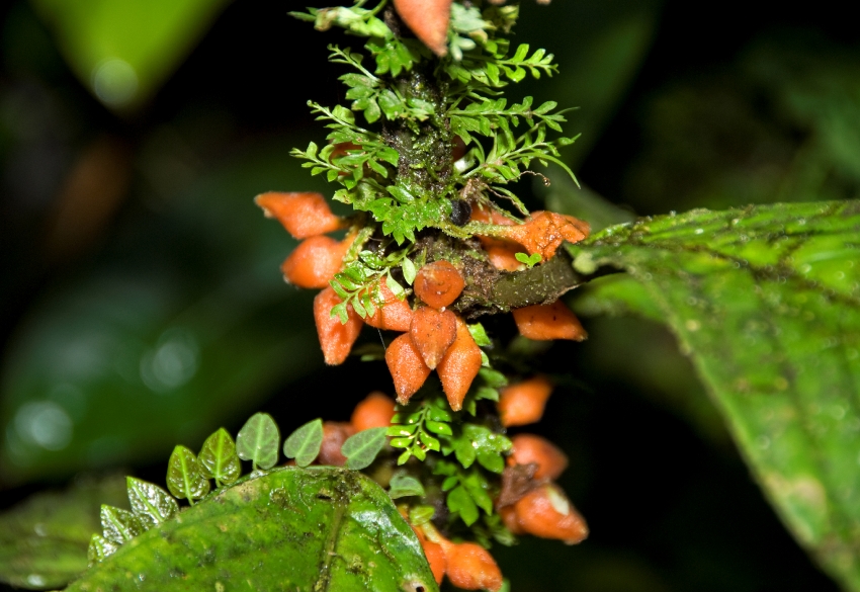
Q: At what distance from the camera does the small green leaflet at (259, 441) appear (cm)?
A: 25cm.
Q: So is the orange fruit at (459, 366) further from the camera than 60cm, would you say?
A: No.
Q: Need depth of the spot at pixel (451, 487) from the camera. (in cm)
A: 26cm.
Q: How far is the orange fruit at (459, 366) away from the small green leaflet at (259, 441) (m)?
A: 0.05m.
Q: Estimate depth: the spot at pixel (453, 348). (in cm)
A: 23cm.
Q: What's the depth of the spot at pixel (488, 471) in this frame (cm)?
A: 26cm.
